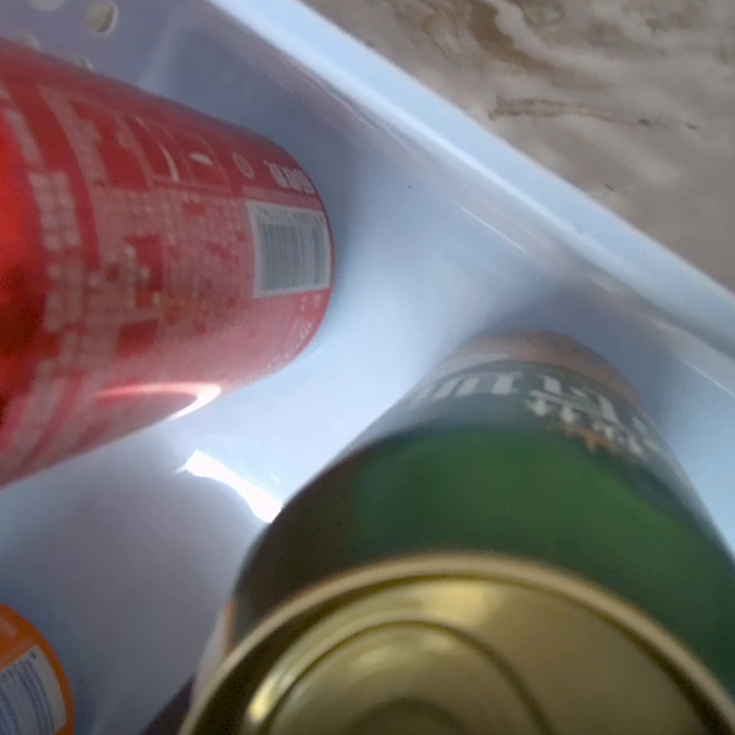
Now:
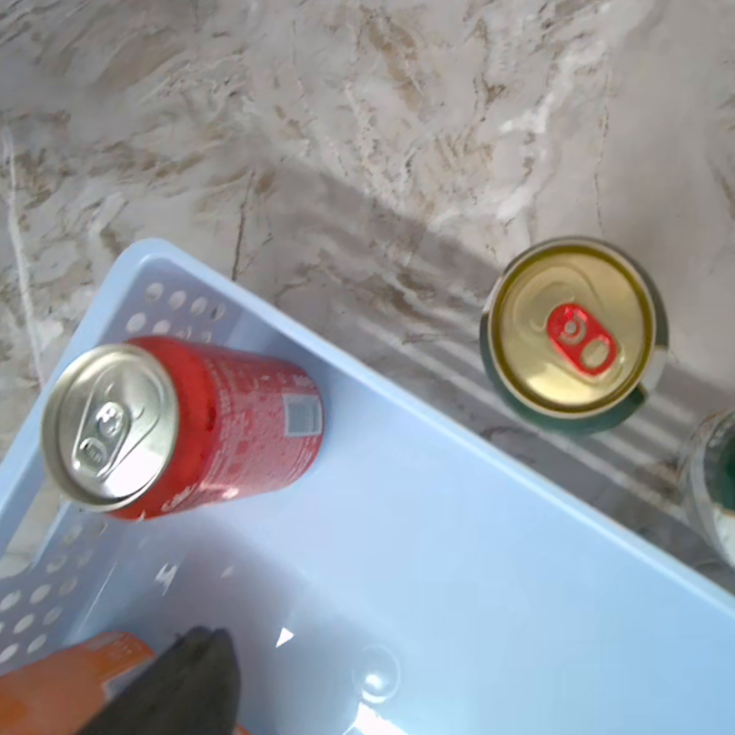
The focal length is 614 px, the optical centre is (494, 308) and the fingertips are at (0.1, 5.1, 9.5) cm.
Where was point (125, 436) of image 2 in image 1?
out of view
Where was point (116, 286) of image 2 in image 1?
out of view
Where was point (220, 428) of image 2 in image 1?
[47, 294]
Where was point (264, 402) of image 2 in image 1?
[198, 219]
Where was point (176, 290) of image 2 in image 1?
out of view
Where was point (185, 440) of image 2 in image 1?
out of view
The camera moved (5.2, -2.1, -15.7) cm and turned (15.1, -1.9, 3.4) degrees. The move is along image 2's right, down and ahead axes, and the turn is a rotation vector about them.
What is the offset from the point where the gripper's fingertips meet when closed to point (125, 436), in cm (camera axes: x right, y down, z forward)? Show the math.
In image 1: out of view, so can't triangulate
Depth ≈ 21.8 cm
Right of the camera ≈ -13.1 cm
Down from the camera ≈ 4.2 cm
Offset = (right, down, depth) − fingertips = (-13.1, 4.2, 21.8) − (0.1, 5.1, 9.5) = (-13.2, -0.9, 12.3) cm
Between the fingers? no
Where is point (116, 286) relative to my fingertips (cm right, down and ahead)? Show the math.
In image 1: out of view, so can't triangulate
Depth ≈ 26.5 cm
Right of the camera = (x − centre x) × depth / focal length = (116 − 494) × 26.5 / 614 = -16.3 cm
Down from the camera = (y − centre y) × depth / focal length = (286 − 308) × 26.5 / 614 = -0.9 cm
Offset = (right, down, depth) − fingertips = (-16.3, -0.9, 26.5) − (0.1, 5.1, 9.5) = (-16.4, -6.0, 17.0) cm
Between the fingers? no
